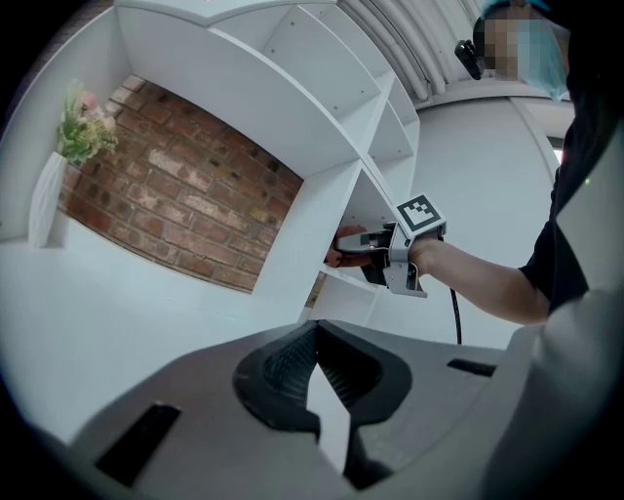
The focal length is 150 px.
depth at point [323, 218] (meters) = 0.310
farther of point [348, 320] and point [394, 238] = point [348, 320]
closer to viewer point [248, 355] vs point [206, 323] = point [248, 355]
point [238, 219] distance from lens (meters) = 0.448
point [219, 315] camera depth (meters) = 0.381
